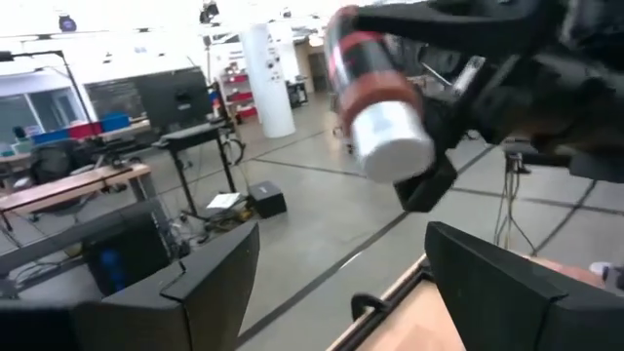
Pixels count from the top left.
Tell me the distance from the camera to the spot at pixel (x=275, y=30). Round it.
19 feet.
I want to know how far the spot at pixel (x=63, y=281) is from the camera. Round it.
9 feet.
distance camera the spot at pixel (x=316, y=117)
Round it.
22 feet.
Could you estimate how far the spot at pixel (x=258, y=105) is from the camera? Round it.
20 feet.
Tell me whether the spot at pixel (x=387, y=274) is closer to the camera than the spot at pixel (x=186, y=292). Reply YES or NO.
NO.
Determine whether the spot at pixel (x=537, y=30) is positioned at a distance of less than 0.4 feet from the camera. Reply YES or NO.
NO.
